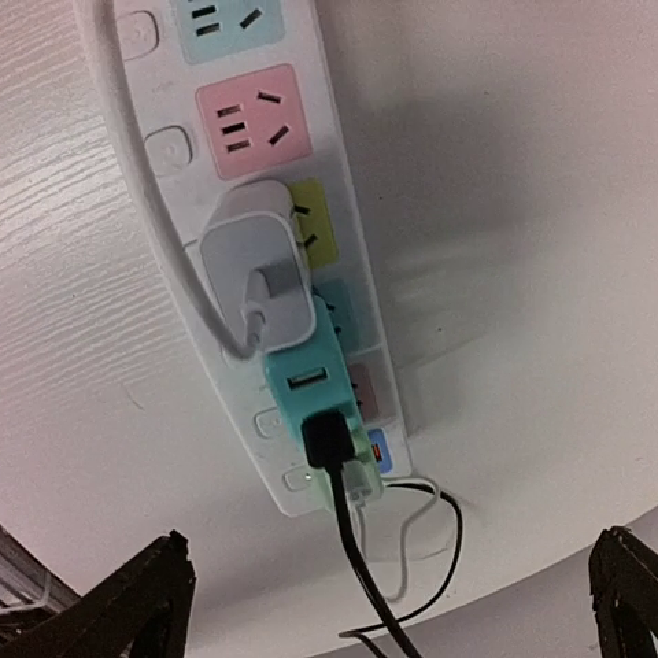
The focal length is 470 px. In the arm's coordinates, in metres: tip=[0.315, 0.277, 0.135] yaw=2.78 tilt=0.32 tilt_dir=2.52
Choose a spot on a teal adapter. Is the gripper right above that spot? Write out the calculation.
Teal adapter: pixel (317, 402)
Where the gripper would land: (321, 388)
Gap right in the picture: about -0.002 m
Gap up in the picture: about -0.005 m
Picture right, in the arm's axes = (cos(yaw), sin(yaw)) = (cos(2.78), sin(2.78)) = (-0.935, 0.354)
Picture up, in the arm's axes = (-sin(yaw), cos(yaw)) = (-0.354, -0.935)
Move = gap right * picture right + gap up * picture up = -0.002 * (-0.935, 0.354) + (-0.005) * (-0.354, -0.935) = (0.004, 0.004) m
Target = tip + move = (0.315, 0.277) + (0.004, 0.004) = (0.319, 0.281) m
Length of the move = sqrt(0.004^2 + 0.004^2) = 0.006 m
Lined up (within 0.02 m)? 0.006 < 0.02, so yes
